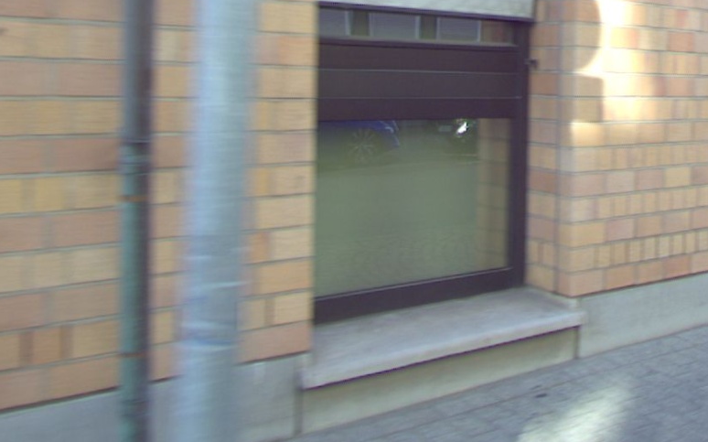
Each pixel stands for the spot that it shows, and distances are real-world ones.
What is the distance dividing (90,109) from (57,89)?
126 mm

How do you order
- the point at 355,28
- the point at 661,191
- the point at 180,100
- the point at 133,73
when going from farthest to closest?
the point at 661,191, the point at 355,28, the point at 180,100, the point at 133,73

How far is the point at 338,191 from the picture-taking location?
4532 mm

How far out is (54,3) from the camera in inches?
126

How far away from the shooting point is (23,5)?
10.4 ft

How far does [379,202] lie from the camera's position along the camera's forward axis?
474 centimetres

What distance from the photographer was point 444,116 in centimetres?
478

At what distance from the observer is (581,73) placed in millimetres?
4534

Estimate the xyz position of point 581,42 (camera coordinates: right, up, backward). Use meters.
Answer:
(1.17, 0.88, -4.52)

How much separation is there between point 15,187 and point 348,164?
171 cm

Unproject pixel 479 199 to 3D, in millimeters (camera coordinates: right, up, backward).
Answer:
(689, 112, -4966)

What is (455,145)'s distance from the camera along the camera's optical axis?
491 cm

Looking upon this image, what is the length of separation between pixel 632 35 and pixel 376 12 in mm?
1413

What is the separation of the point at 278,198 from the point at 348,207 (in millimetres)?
897

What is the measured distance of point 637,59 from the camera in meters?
4.75

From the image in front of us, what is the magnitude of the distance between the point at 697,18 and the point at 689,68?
0.29 metres

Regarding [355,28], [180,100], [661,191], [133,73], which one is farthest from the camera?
[661,191]

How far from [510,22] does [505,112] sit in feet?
1.52

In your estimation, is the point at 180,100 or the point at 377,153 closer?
the point at 180,100

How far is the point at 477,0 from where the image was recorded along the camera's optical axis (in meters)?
4.50

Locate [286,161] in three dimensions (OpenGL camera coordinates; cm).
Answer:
(-26, 23, -374)

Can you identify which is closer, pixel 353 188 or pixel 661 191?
pixel 353 188

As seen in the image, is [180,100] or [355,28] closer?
[180,100]
